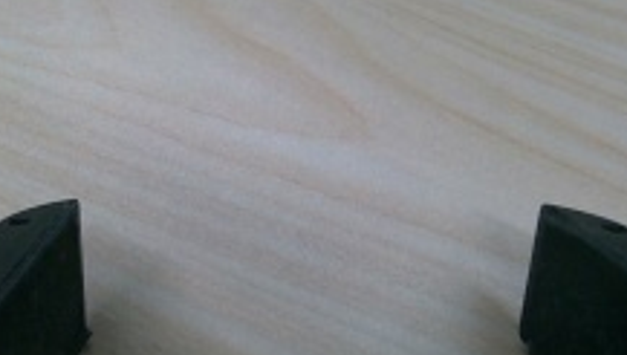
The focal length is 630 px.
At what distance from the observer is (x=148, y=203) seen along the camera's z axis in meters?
0.113

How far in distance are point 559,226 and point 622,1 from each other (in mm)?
89

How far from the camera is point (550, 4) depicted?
150 mm

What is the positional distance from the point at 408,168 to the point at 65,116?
0.224 ft

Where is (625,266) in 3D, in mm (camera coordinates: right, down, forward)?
(35, 10, 75)

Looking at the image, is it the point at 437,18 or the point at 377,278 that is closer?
the point at 377,278

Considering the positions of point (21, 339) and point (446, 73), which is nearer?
point (21, 339)

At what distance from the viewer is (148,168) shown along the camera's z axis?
117 millimetres

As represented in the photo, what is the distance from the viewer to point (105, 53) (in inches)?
5.14

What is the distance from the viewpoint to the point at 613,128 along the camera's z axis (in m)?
0.132

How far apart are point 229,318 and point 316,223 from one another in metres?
0.024

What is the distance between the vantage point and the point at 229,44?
135 mm

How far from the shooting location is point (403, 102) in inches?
5.15

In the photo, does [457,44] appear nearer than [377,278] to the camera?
No

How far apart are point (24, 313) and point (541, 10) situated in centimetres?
12.8

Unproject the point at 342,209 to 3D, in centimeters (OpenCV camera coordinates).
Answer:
(0.5, 0.6, 11.6)

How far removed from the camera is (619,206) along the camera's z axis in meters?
0.122

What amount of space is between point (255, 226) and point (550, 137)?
6.1 centimetres

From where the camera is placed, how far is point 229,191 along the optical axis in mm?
116

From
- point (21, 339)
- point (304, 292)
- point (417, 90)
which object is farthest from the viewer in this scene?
point (417, 90)

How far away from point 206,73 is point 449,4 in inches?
2.28

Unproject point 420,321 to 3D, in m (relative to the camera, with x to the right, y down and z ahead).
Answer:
(0.017, 0.024, 0.107)

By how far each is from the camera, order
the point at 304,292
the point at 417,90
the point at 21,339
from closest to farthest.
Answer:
the point at 21,339 < the point at 304,292 < the point at 417,90
